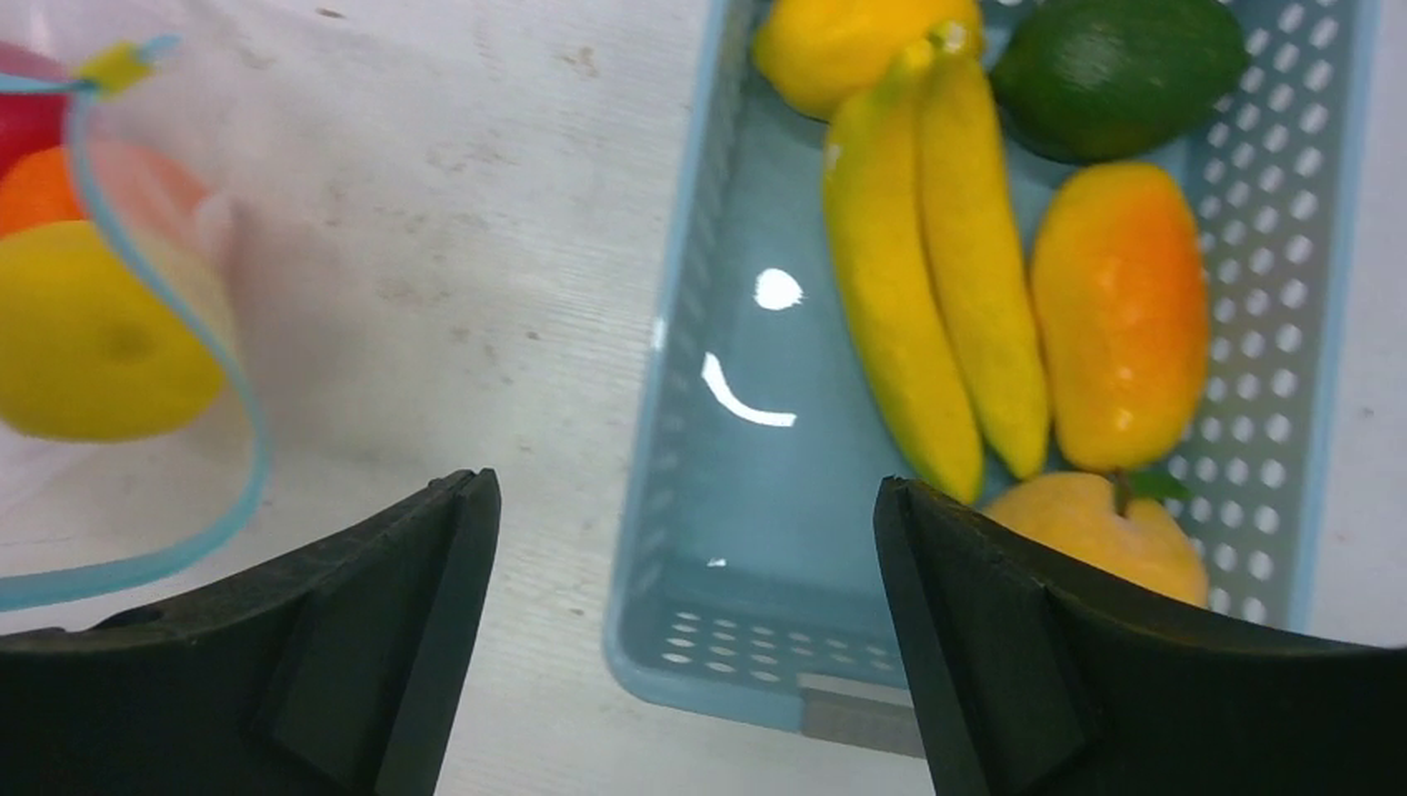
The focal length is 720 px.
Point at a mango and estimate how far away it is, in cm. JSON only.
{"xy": [1115, 257], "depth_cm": 25.6}
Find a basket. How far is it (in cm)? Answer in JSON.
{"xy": [749, 629], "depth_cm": 27.9}
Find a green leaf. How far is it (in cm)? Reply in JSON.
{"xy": [1155, 485], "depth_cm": 25.9}
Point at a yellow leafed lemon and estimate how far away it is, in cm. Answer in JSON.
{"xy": [110, 373], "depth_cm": 22.2}
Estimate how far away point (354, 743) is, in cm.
8.8
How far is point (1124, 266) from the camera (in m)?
0.255
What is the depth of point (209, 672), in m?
0.062
